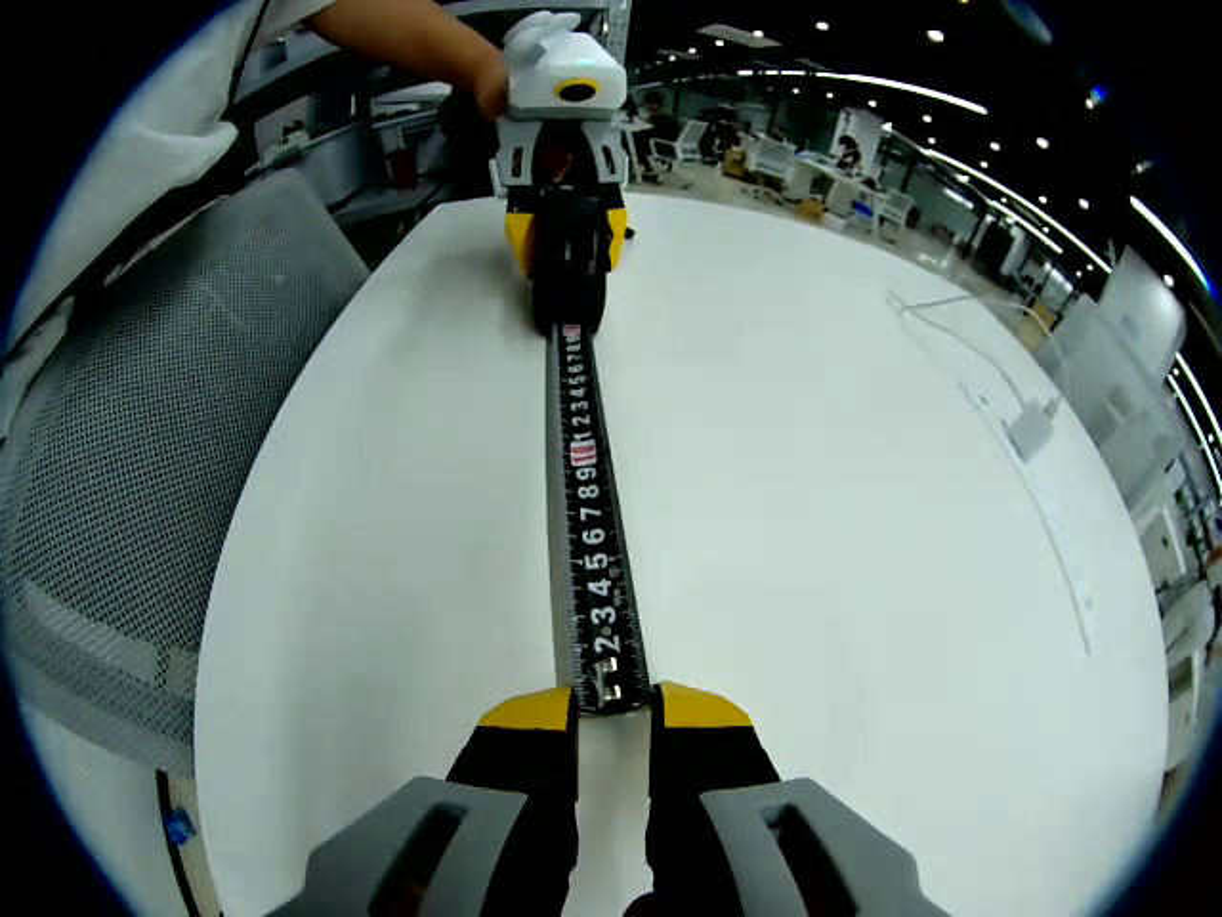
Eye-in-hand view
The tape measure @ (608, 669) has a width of 2.7 cm.
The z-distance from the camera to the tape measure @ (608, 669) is 12.3 cm.
